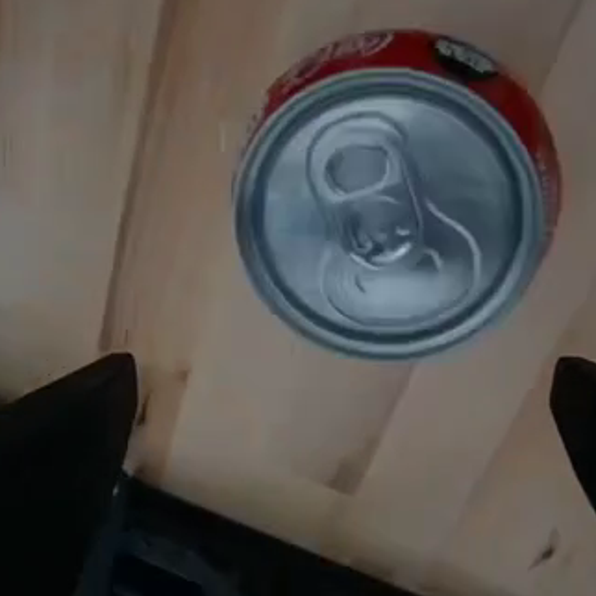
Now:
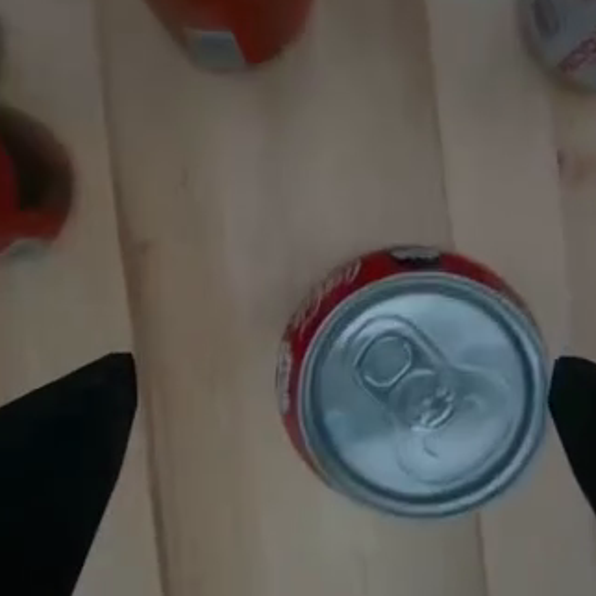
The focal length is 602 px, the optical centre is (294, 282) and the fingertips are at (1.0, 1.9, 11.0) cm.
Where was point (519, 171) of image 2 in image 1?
out of view
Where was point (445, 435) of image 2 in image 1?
[383, 277]
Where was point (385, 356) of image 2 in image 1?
[358, 165]
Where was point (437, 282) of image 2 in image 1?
[462, 102]
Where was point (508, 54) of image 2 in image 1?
out of view
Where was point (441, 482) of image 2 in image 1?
[358, 320]
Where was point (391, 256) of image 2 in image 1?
[433, 46]
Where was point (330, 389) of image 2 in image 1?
[283, 170]
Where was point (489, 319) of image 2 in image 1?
[499, 174]
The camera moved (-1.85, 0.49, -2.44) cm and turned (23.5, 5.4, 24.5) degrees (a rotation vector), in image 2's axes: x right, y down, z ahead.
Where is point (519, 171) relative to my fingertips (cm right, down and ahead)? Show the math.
Match in image 1: out of view, so can't triangulate
Depth: about 24.6 cm
Right of the camera = (x - centre x) * depth / focal length = (519 - 294) * 24.6 / 602 = 9.2 cm
Down from the camera = (y - centre y) * depth / focal length = (171 - 282) * 24.6 / 602 = -4.5 cm
From the fingertips = (right, down, depth) - fingertips = (9.2, -4.5, 24.6) - (1.0, 1.9, 11.0) = (8.2, -6.4, 13.6) cm
If I closed now, would that point be between the fingertips? no
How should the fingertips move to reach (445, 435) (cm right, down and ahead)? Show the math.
Match in image 1: (383, 277)
Lens distortion: small
Without the rotation = (383, 277) rotated by (-23.5, -5.4, -24.5) degrees = (375, 500)
Disparity in x = 375 - 445 = -70 px
Pixels from centre = 375 - 294 = 81 px
Depth = (focal length * move right - pixels from centre * move ahead) / disparity = (602 * (-1.85) - 81 * (-2.44)) / (-70) = (-1113.7 - (-197.64)) / (-70) = -916.06 / (-70) = 13.1 cm
Right of the camera = (x - centre x) * depth / focal length = (445 - 294) * 13.1 / 602 = 3.3 cm
Down from the camera = (y - centre y) * depth / focal length = (435 - 282) * 13.1 / 602 = 3.3 cm
From the fingertips = (right, down, depth) - fingertips = (3.3, 3.3, 13.1) - (1.0, 1.9, 11.0) = (2.3, 1.4, 2.1) cm
If I closed now, would that point be between the fingertips? no
